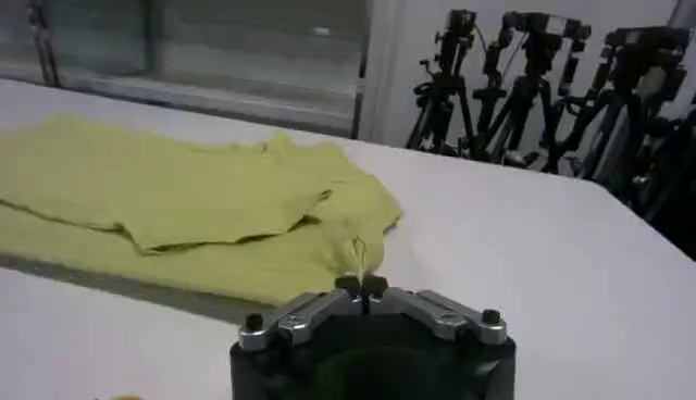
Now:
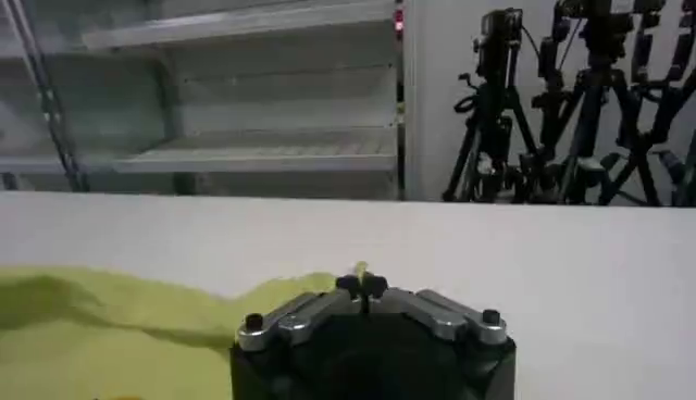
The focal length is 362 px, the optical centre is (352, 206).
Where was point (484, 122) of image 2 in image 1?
[432, 103]
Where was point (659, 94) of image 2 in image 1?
[577, 109]
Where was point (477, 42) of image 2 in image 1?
[439, 34]
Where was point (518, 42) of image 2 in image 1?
[467, 40]
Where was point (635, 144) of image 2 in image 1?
[552, 147]
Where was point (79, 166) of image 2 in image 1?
[59, 78]
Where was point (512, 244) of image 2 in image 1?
[405, 169]
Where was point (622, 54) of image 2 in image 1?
[550, 69]
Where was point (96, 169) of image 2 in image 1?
[75, 83]
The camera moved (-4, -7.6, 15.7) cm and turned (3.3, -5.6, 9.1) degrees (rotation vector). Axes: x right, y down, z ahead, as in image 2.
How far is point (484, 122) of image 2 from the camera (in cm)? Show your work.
Same point in image 1: (432, 103)
Lens distortion: small
Corrected for the turn = (432, 103) rotated by (-3.3, 5.6, -9.1) degrees = (452, 109)
Parallax in x = 452 - 484 = -32 px
Pixels from centre = 452 - 352 = 100 px
Depth = (focal length * move right - pixels from centre * move ahead) / parallax = (362 * (-4) - 100 * 15.7) / (-32) = (-1448 - 1570) / (-32) = -3018 / (-32) = 94.3 cm
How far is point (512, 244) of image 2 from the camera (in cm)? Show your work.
Same point in image 1: (405, 169)
Lens distortion: small
Corrected for the turn = (405, 169) rotated by (-3.3, 5.6, -9.1) degrees = (436, 179)
Parallax in x = 436 - 512 = -76 px
Pixels from centre = 436 - 352 = 84 px
Depth = (focal length * move right - pixels from centre * move ahead) / parallax = (362 * (-4) - 84 * 15.7) / (-76) = (-1448 - 1318.8) / (-76) = -2766.8 / (-76) = 36.4 cm
